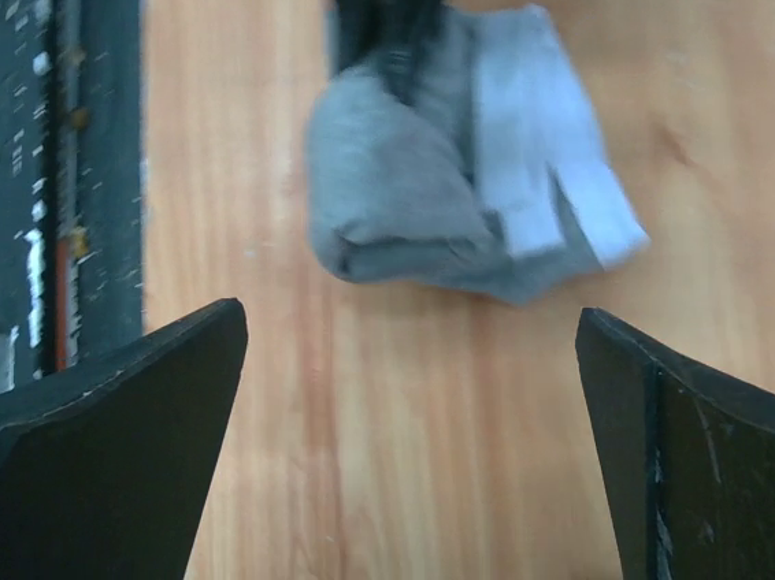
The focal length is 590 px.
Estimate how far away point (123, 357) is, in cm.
10.5
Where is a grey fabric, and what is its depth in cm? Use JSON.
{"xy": [403, 225], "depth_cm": 16.4}
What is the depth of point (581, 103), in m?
0.214
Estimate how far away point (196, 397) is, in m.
0.120
